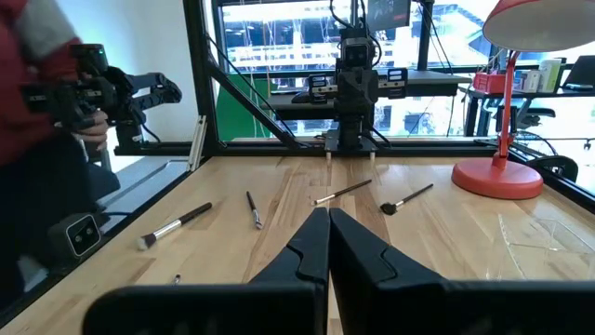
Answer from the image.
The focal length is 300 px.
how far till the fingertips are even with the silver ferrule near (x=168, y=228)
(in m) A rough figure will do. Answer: Approx. 0.29 m
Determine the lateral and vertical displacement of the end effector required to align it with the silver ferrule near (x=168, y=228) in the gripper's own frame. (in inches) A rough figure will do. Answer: Left by 8 in, down by 7 in
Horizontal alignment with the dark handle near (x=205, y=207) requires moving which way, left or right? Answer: Left
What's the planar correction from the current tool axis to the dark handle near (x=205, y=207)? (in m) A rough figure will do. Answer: Left by 0.18 m, down by 0.19 m
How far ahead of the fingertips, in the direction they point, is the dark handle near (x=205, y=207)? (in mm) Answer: Approx. 356 mm
